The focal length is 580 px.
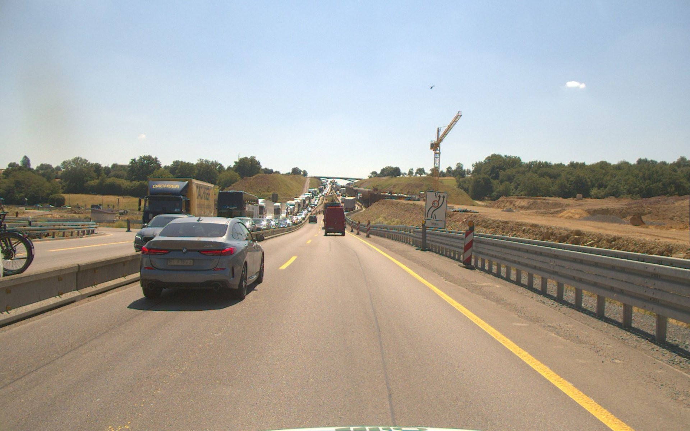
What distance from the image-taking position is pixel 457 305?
10.1 m

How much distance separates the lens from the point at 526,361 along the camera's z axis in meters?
6.25

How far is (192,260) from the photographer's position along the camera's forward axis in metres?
8.75

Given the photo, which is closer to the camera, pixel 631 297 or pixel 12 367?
pixel 12 367

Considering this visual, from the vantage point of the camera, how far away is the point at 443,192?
33070 millimetres

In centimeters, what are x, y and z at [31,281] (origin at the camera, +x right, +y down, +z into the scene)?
(-455, 94, 827)

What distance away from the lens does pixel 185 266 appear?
884cm

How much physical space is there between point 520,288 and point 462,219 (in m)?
45.4

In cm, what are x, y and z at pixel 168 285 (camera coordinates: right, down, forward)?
(-272, 104, 867)

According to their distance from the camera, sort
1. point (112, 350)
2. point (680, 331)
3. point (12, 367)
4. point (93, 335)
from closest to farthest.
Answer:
1. point (12, 367)
2. point (112, 350)
3. point (93, 335)
4. point (680, 331)

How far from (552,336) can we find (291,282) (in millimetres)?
6709

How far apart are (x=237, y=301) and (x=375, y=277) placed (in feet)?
18.3

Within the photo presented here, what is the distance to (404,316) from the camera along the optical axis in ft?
29.1

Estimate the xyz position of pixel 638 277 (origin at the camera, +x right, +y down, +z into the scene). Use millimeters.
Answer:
(4192, 901, 8451)

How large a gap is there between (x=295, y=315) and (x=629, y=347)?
454 centimetres

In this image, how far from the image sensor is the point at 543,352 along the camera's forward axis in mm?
6686

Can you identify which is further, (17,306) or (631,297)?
(631,297)

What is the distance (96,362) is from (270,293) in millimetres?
5470

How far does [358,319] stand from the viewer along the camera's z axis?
27.9ft

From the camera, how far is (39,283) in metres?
8.53

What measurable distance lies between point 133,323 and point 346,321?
2949 mm

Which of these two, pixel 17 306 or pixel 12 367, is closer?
pixel 12 367

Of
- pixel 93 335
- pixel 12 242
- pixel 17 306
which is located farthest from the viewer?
pixel 12 242
